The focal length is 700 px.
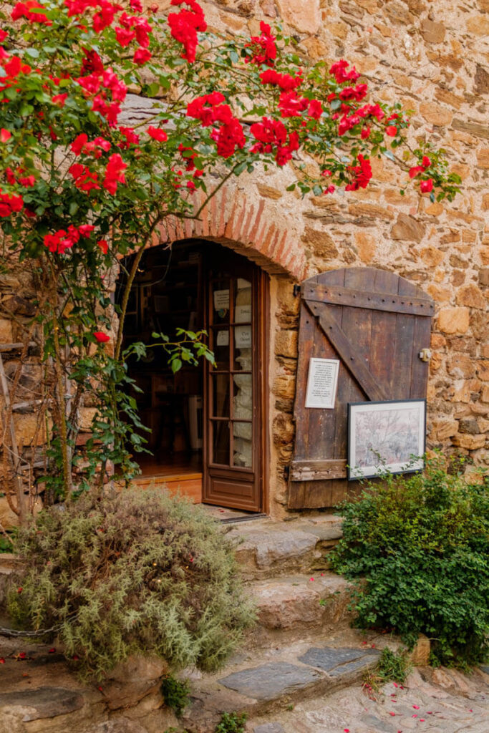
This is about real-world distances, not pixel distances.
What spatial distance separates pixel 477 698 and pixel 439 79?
4.28m

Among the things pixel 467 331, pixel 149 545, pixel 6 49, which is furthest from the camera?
pixel 467 331

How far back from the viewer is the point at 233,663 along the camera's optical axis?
3.36m

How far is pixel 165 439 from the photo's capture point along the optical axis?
6.94 meters

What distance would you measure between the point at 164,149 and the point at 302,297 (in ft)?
6.00

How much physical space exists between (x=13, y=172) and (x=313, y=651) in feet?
8.82

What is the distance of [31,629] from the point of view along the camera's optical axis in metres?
2.74

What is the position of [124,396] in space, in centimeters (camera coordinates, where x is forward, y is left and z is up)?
(305, 52, -13)

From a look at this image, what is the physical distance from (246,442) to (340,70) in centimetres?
251

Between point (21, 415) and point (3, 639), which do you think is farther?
point (21, 415)

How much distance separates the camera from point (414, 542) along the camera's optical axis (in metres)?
3.87

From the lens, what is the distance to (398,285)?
5.07 metres

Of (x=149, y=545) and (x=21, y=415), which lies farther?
(x=21, y=415)

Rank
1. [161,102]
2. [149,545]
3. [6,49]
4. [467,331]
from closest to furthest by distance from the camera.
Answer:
[149,545] → [6,49] → [161,102] → [467,331]

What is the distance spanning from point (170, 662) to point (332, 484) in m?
2.36

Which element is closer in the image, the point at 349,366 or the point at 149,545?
the point at 149,545

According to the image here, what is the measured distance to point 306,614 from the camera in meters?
3.72

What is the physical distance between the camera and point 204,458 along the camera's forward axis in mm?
5074

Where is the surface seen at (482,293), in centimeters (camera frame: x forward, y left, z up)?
(569, -192, 59)

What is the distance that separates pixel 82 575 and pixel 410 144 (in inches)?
158

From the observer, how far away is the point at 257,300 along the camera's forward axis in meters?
4.68

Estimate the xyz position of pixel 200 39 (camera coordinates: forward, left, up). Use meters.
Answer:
(3.23, 0.20, 1.50)

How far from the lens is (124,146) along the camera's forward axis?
2.75 metres
